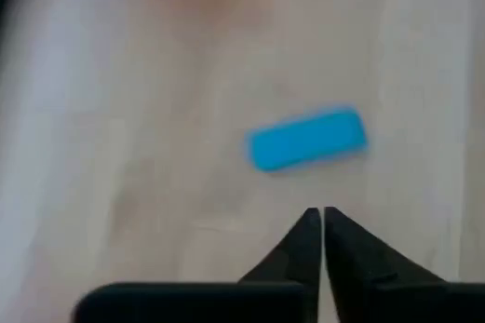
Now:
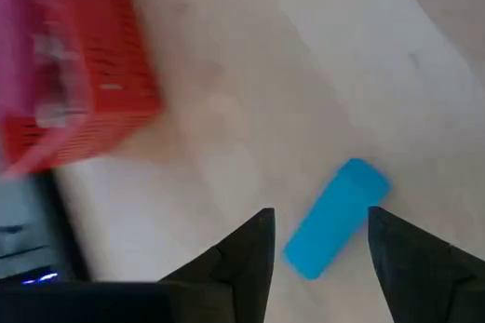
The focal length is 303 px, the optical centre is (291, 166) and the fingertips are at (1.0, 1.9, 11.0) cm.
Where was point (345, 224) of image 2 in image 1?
[310, 147]
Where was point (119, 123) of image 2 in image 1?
out of view
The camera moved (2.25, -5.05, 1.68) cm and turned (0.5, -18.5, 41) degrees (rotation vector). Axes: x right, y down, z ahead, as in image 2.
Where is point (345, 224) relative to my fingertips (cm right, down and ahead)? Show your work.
Same point in image 1: (310, 147)
Lens distortion: small
Without the rotation = (310, 147) rotated by (-0.5, 18.5, -41) degrees = (387, 105)
Shift in y = 105 − 224 = -119 px
Pixels from centre = 105 − 166 = -61 px
Depth = (focal length × move down − pixels from centre × move ahead) / shift = (303 × (-5.05) − (-61) × 1.68) / (-119) = (-1530.15 − (-102.48)) / (-119) = -1427.67 / (-119) = 12.0 cm
Right of the camera = (x − centre x) × depth / focal length = (345 − 291) × 12.0 / 303 = 2.1 cm
Down from the camera = (y − centre y) × depth / focal length = (224 − 166) × 12.0 / 303 = 2.3 cm
From the fingertips = (right, down, depth) − fingertips = (2.1, 2.3, 12.0) − (1.0, 1.9, 11.0) = (1.1, 0.4, 1.0) cm
Between the fingers? maybe
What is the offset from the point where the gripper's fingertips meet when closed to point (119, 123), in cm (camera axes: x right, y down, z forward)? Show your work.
Same point in image 1: out of view, so can't triangulate
Estimated depth ≈ 17.7 cm
Right of the camera = (x − centre x) × depth / focal length = (119 − 291) × 17.7 / 303 = -10.0 cm
Down from the camera = (y − centre y) × depth / focal length = (123 − 166) × 17.7 / 303 = -2.5 cm
From the fingertips = (right, down, depth) − fingertips = (-10.0, -2.5, 17.7) − (1.0, 1.9, 11.0) = (-11.0, -4.4, 6.7) cm
Between the fingers? no
